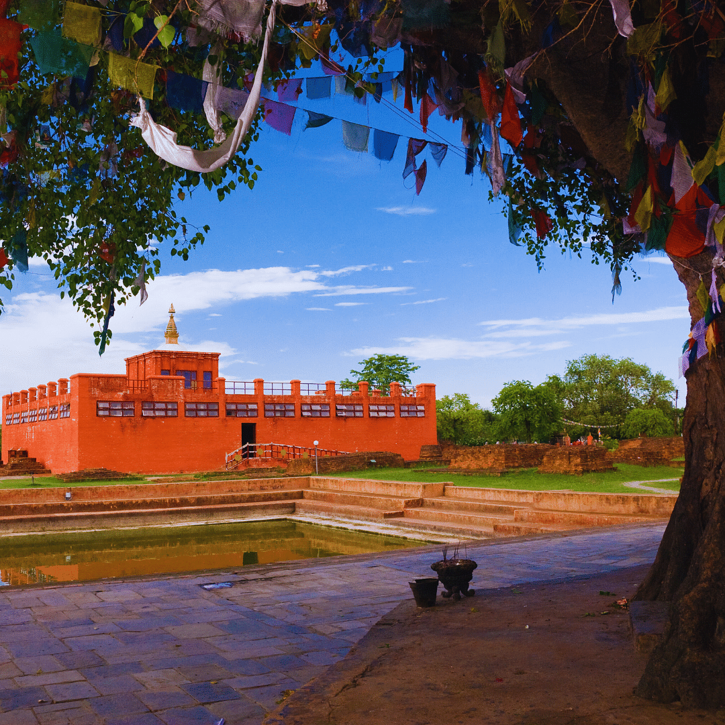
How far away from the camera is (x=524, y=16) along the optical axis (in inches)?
157

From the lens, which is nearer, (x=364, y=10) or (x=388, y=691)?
(x=388, y=691)

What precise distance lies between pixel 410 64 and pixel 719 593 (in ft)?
14.9

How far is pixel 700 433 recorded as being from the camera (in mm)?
4957

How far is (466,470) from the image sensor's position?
22.0m

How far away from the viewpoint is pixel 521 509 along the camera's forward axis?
547 inches

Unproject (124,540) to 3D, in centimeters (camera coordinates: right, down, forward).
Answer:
(-555, 414, 1603)

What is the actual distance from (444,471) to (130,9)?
1974 cm

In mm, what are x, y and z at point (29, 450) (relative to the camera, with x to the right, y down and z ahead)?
(-16595, 4395, 34250)

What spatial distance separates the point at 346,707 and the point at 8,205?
4.79m

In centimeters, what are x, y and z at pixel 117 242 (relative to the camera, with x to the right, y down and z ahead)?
(-227, -111, 639)

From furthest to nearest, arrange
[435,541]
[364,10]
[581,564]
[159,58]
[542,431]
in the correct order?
[542,431]
[435,541]
[581,564]
[159,58]
[364,10]

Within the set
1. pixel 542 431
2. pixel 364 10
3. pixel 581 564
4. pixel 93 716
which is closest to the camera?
pixel 93 716

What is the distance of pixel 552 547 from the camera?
9.62m

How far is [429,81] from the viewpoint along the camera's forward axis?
19.0 feet

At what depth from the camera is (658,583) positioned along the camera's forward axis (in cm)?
509

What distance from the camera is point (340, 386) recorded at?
54.4 metres

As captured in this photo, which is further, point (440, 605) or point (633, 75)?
point (440, 605)

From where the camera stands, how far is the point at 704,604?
3.61 metres

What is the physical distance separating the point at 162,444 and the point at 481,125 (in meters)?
25.7

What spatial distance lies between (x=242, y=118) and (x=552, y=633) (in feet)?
13.0

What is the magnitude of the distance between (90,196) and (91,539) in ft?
40.0

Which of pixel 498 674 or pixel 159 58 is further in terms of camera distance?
pixel 159 58
